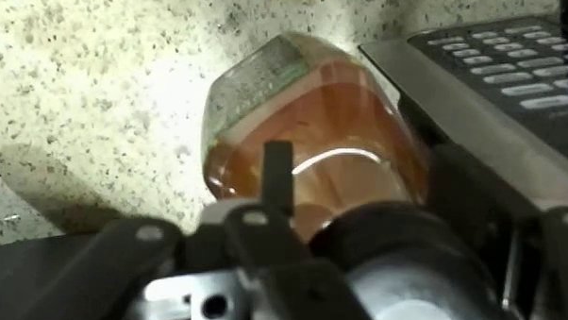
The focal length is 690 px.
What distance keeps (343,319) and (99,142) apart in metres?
0.347

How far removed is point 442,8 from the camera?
41.1 cm

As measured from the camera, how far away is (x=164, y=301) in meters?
0.111

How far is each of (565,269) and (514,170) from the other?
9.2 cm

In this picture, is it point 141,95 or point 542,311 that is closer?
point 542,311

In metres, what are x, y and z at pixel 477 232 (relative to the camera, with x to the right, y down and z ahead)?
(0.038, 0.014, 0.142)

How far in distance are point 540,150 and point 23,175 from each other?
0.323 m

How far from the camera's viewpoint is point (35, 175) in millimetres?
421

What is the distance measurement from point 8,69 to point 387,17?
0.743 feet

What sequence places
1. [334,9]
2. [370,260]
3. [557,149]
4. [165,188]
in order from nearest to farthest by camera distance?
[370,260]
[557,149]
[334,9]
[165,188]

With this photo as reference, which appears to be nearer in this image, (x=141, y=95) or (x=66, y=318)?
(x=66, y=318)

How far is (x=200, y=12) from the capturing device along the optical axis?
0.398 meters

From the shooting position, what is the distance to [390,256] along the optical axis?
0.434 feet

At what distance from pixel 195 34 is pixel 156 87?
0.040m

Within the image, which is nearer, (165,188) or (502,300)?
(502,300)

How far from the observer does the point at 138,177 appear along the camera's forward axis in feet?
1.405

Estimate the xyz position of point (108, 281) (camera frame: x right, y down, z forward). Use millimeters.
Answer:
(-27, 19, 107)

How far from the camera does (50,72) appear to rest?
40.1cm

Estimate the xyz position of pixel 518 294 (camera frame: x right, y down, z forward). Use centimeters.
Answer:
(3.7, 2.1, 11.4)

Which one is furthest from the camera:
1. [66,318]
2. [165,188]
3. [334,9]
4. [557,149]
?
[165,188]

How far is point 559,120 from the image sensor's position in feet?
0.710

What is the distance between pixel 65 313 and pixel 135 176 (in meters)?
0.334

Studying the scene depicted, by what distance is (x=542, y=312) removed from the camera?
9.9cm
